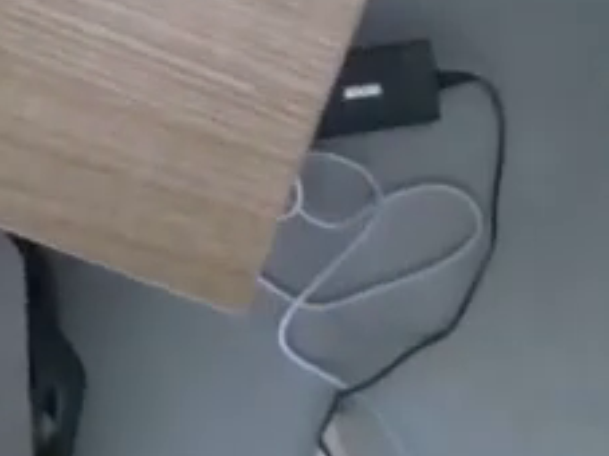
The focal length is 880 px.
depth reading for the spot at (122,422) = 1.056 m.
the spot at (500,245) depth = 1.065 m.
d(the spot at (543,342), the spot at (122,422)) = 0.506 m.
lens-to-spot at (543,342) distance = 1.089 m.
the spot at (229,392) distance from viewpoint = 1.070 m.
